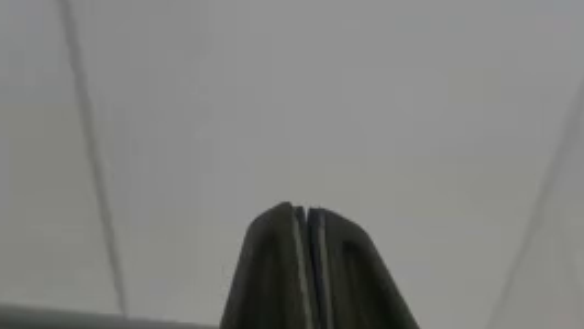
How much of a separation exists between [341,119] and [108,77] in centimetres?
19.1

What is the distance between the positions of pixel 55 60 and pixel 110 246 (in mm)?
213

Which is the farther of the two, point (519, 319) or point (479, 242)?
point (519, 319)

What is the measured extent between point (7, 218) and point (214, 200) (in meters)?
0.212

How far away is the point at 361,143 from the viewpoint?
0.609m

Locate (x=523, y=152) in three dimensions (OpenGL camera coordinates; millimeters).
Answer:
(189, 9, -604)

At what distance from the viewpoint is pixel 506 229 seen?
66.0cm

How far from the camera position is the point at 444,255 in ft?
2.251

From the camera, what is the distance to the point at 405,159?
616 mm

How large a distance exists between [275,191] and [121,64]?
0.175 m

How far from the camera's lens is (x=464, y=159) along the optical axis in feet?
2.006

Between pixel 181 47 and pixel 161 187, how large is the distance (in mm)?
148

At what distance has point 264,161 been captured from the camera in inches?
24.68

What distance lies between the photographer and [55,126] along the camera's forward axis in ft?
2.014

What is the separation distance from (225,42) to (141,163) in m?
0.148

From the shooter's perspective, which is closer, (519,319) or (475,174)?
(475,174)

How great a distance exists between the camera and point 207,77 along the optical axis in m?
0.577

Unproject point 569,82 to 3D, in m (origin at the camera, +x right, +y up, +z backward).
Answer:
(0.206, 0.060, -0.556)

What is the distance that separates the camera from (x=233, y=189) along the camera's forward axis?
0.649 metres

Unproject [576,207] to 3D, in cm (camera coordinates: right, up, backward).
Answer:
(41.7, -6.5, -107.7)

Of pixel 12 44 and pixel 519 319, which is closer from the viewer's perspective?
pixel 12 44
